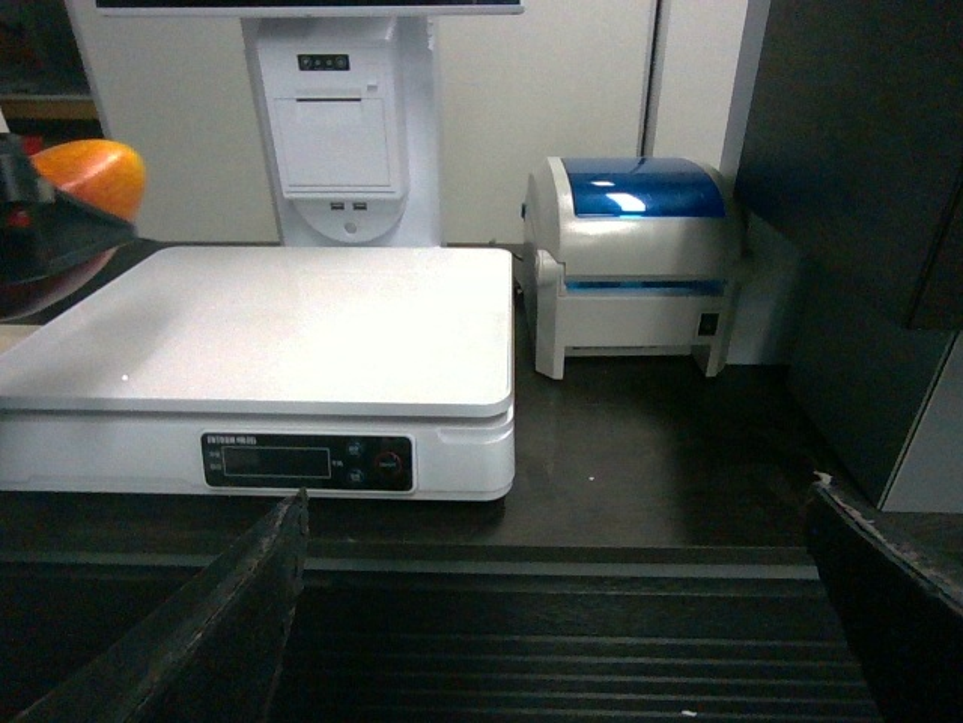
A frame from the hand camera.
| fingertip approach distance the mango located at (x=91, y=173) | 24.7 cm |
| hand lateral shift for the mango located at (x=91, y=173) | left 22.3 cm |
